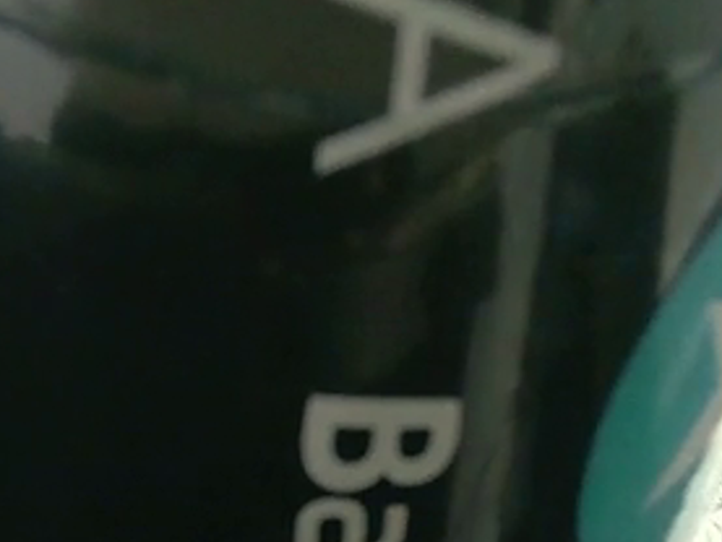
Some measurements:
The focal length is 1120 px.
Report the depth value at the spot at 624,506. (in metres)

0.062 metres

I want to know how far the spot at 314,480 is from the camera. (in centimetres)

5.3 centimetres

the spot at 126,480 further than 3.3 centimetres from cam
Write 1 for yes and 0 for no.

1

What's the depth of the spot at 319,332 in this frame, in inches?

1.9 inches

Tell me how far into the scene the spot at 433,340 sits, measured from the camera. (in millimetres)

51 millimetres

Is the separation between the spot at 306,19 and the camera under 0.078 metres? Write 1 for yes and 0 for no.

1

